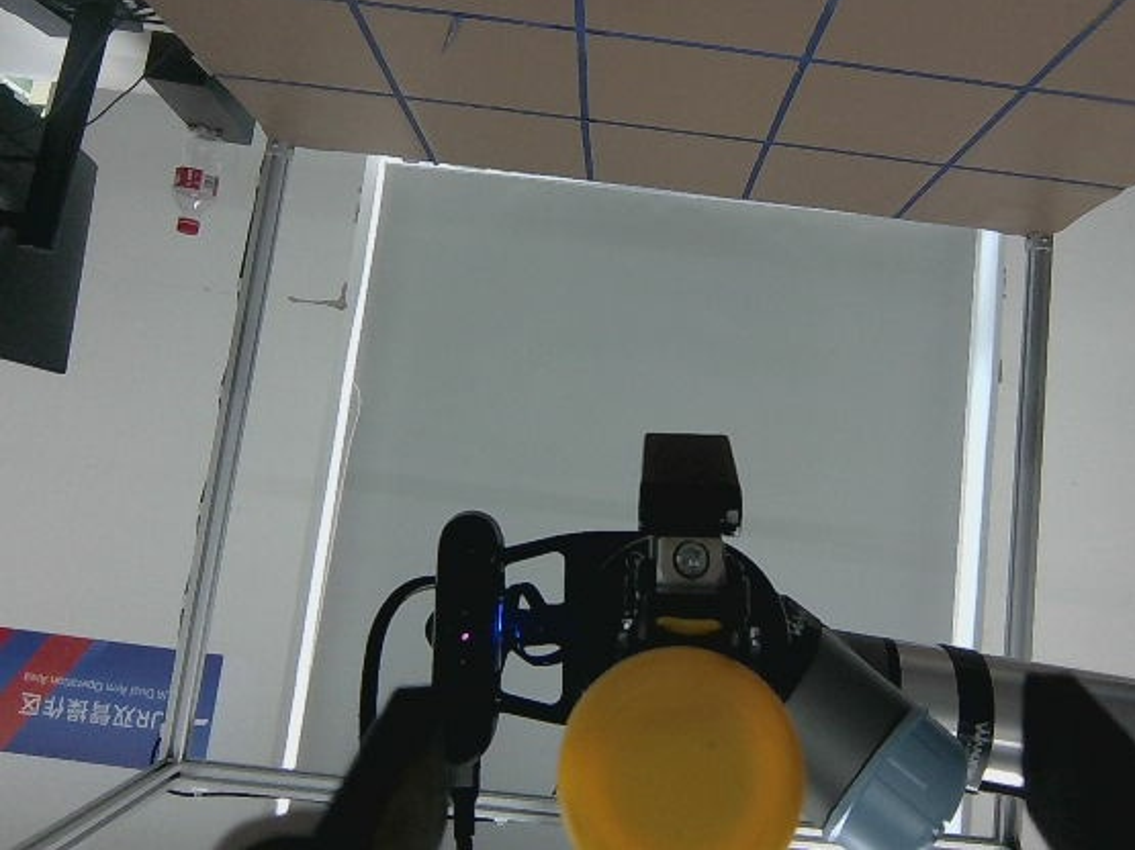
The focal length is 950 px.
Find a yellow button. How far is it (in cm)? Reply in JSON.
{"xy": [679, 759], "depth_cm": 25.5}
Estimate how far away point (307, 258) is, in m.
2.521
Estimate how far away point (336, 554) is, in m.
2.446
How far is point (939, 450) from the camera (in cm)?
251.1
